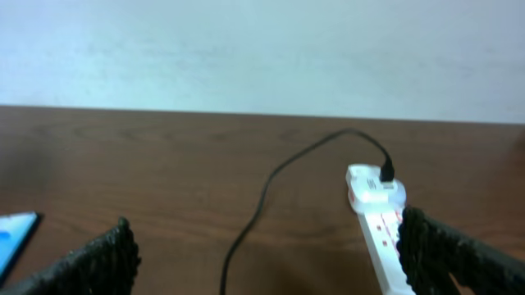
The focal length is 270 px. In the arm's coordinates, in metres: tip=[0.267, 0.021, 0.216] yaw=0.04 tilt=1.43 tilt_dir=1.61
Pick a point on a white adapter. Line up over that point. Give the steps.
White adapter: at (376, 197)
Going straight down, the gripper lands: below the picture
Error right in the picture ≈ 0.149 m
Error up in the picture ≈ 0.191 m
Picture right, in the arm's axes = (cos(yaw), sin(yaw)) = (cos(0.04), sin(0.04)) = (0.999, 0.040)
Picture up, in the arm's axes = (-sin(yaw), cos(yaw)) = (-0.040, 0.999)
Move = error right · picture right + error up · picture up = 0.149 · (0.999, 0.040) + 0.191 · (-0.040, 0.999) = (0.141, 0.197) m
Target = tip + move = (0.267, 0.021) + (0.141, 0.197) = (0.408, 0.218) m
Length of the move = √(0.141² + 0.197²) = 0.242 m
Lined up already (within 0.02 m)? 0.242 ≥ 0.02, so no
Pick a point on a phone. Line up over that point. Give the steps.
Phone: at (19, 224)
Going straight down, the gripper lands: below the picture
Error right in the picture ≈ -0.325 m
Error up in the picture ≈ 0.181 m
Picture right, in the arm's axes = (cos(yaw), sin(yaw)) = (cos(0.04), sin(0.04)) = (0.999, 0.040)
Picture up, in the arm's axes = (-sin(yaw), cos(yaw)) = (-0.040, 0.999)
Move = error right · picture right + error up · picture up = -0.325 · (0.999, 0.040) + 0.181 · (-0.040, 0.999) = (-0.332, 0.168) m
Target = tip + move = (0.267, 0.021) + (-0.332, 0.168) = (-0.065, 0.189) m
Length of the move = √((-0.332)² + 0.168²) = 0.372 m
Lined up already (within 0.02 m)? 0.372 ≥ 0.02, so no
